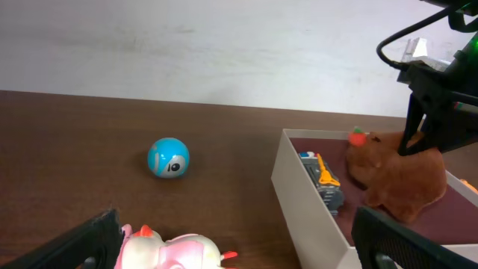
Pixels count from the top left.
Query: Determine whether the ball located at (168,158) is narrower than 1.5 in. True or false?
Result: False
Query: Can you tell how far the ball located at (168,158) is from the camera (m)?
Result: 0.330 m
